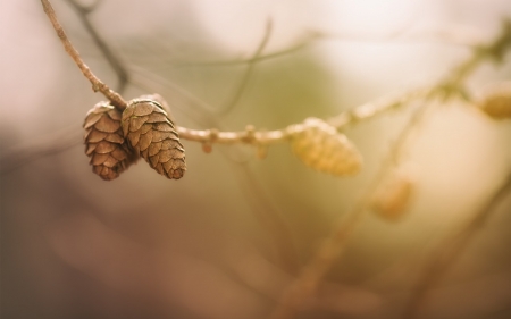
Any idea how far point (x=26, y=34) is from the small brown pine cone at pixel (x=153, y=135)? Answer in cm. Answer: ~10.0cm
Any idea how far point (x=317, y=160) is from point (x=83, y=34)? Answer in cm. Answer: ~10.4cm
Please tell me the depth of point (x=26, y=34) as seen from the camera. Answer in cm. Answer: ~20.7cm
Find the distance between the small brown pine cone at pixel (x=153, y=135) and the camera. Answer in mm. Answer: ~146mm
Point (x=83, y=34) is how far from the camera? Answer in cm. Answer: ~19.4cm
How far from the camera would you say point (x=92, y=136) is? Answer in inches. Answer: ~6.0in
